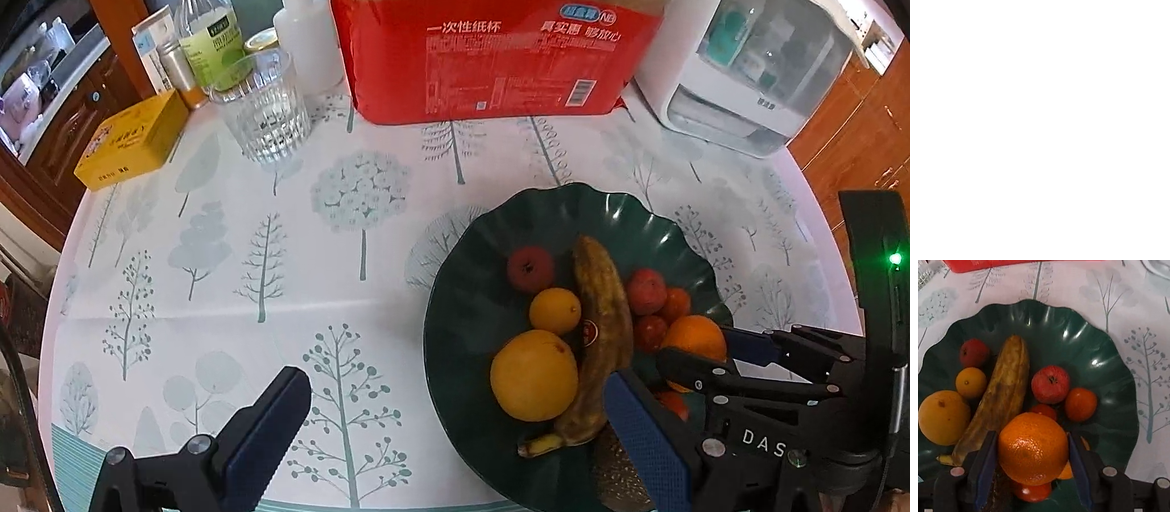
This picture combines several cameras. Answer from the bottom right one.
the large bright orange at (1033, 449) distance to camera:
0.100 m.
estimated depth of the browned banana at (1001, 390):
0.155 m.
the large bright orange at (1033, 449) width estimate:
0.042 m.
the small yellow citrus at (970, 383) observed depth:
0.167 m.
